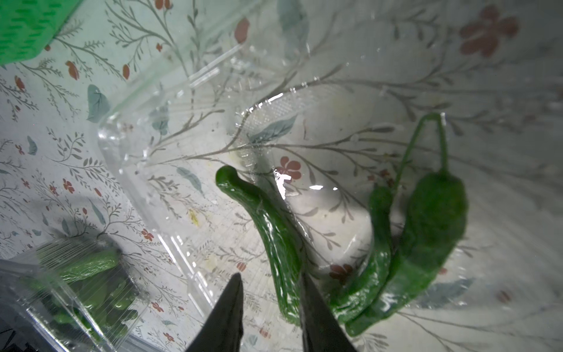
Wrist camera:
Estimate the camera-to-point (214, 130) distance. 4.7 inches
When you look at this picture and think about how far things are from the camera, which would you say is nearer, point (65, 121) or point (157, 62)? point (157, 62)
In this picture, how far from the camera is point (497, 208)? 3.4 inches
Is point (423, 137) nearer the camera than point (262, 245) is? yep
